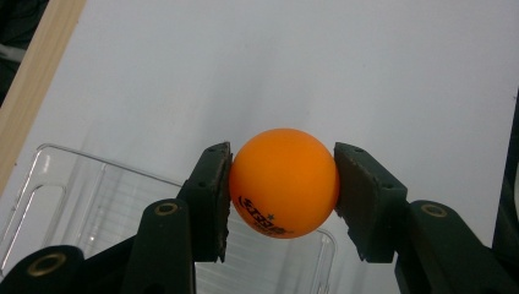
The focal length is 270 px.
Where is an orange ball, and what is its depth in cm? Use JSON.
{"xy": [283, 177], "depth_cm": 7.3}
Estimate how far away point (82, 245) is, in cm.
29.0
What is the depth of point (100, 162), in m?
0.307
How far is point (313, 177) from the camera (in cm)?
7.5
